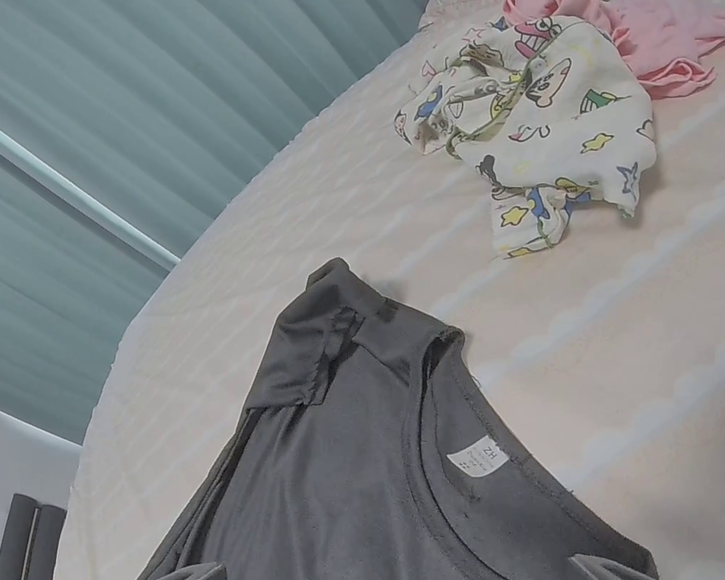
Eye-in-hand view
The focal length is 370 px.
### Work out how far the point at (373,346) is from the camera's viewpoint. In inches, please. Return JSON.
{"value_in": 11.1}

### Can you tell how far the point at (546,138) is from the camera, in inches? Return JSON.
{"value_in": 10.0}

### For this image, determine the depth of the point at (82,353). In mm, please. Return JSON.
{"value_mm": 1711}

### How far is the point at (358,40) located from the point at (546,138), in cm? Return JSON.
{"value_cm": 137.1}

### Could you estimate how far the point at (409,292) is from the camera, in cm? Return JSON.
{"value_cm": 31.7}

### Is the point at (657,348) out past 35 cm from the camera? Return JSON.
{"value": false}

